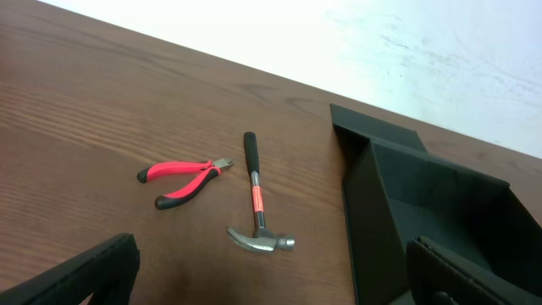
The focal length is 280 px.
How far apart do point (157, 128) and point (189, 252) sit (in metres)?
0.182

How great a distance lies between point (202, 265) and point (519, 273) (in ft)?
1.169

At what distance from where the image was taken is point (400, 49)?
546 millimetres

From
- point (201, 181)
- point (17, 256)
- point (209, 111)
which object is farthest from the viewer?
point (209, 111)

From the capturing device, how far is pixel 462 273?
0.225 feet

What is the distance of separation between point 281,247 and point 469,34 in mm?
546

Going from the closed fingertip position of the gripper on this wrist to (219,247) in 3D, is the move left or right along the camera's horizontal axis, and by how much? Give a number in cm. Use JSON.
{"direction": "left", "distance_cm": 4.9}

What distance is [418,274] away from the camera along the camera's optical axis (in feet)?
0.289

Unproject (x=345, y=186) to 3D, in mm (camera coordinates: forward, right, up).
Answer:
(366, 97, -45)

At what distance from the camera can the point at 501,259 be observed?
1.112 feet

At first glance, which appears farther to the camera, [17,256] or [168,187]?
[168,187]

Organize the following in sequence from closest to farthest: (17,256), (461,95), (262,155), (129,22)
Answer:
(17,256), (262,155), (129,22), (461,95)

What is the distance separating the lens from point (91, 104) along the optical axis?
355mm

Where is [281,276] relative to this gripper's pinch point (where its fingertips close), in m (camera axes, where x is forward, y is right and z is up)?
(0.160, 0.009, -0.081)

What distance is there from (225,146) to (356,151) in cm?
22.4

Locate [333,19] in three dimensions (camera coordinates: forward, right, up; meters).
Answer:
(0.520, 0.114, 0.255)

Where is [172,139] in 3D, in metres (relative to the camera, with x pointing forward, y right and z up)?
(0.352, -0.129, 0.018)

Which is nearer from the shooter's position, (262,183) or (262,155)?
(262,183)

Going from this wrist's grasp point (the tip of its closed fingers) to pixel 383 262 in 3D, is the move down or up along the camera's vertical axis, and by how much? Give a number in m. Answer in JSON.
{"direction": "down", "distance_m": 0.060}

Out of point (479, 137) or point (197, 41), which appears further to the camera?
point (479, 137)

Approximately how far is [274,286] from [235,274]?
0.038 metres

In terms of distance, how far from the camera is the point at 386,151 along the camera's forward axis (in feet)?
1.091

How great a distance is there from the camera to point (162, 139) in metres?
0.346

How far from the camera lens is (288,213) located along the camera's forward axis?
0.315 m

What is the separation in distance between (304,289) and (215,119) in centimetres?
26.2

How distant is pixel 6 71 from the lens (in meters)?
0.355

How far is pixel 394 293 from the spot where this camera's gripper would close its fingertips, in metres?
0.166
